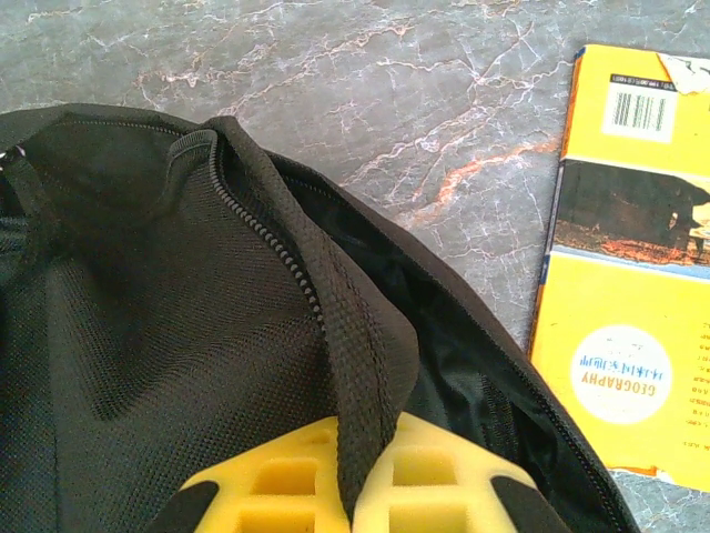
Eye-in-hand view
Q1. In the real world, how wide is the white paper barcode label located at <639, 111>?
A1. 37mm

